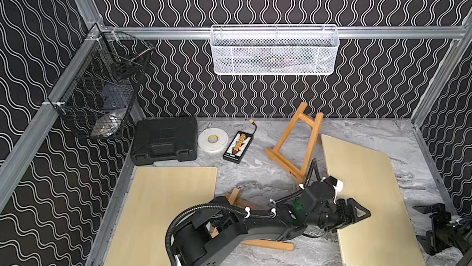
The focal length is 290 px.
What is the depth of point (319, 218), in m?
0.750
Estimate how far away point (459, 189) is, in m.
0.993
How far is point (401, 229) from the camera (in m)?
0.951
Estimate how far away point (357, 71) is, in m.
1.098
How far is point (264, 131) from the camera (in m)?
1.189
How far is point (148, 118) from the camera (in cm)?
126.5
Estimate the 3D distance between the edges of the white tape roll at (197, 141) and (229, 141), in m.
0.125
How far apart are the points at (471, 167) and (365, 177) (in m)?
0.323
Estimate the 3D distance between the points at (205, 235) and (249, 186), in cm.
50.1
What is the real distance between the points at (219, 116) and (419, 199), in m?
0.836
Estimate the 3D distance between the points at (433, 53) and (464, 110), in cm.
23.1
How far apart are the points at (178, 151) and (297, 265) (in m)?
0.562
